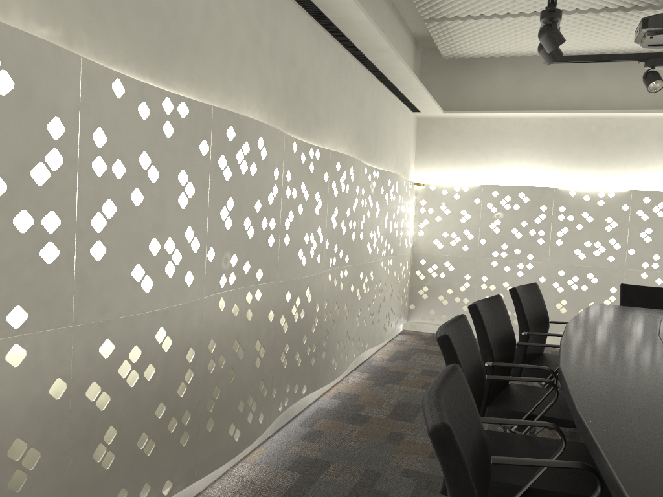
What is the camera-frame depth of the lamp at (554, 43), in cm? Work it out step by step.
Edge pixels: (550, 24), (548, 65)
True size parallel to the image plane ≈ 20.3 cm
Size in pixels = √((550 - 548)² + (65 - 24)²) = 41 px
Focal length ≈ 570 px
Distance from the camera = focal length × true size / size in pixels = 570 × 20.3 / 41 = 282.2 cm
